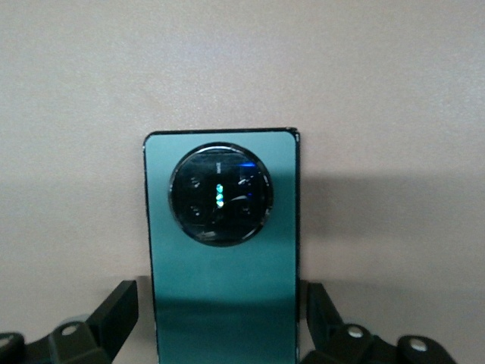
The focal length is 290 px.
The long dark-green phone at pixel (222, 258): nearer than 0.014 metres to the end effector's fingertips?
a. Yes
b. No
b
